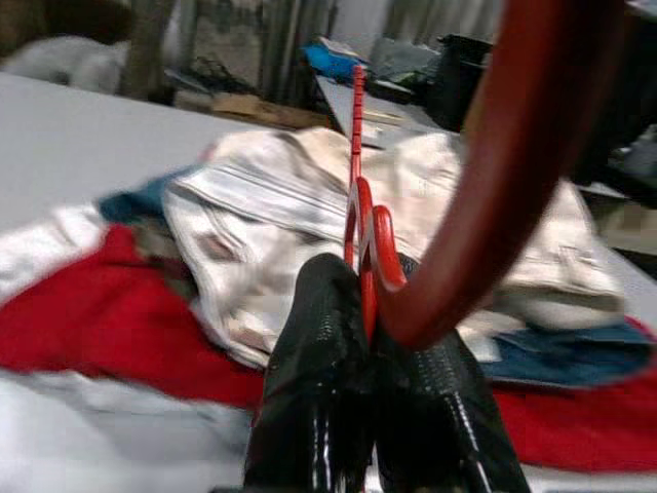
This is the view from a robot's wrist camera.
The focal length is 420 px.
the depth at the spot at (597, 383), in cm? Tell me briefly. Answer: From where the picture was taken, the spot at (597, 383) is about 27.9 cm away.
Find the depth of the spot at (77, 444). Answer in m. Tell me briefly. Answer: The camera sees the spot at (77, 444) at a depth of 0.200 m.
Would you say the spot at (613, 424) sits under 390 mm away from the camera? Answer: yep
